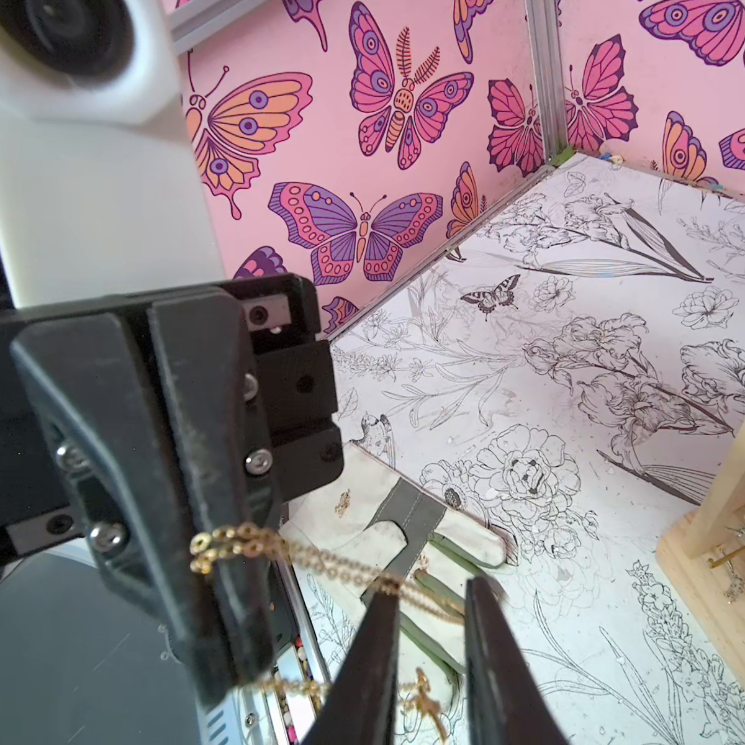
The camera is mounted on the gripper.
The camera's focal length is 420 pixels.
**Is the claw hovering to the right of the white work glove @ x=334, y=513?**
yes

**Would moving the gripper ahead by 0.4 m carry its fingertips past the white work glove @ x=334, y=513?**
yes

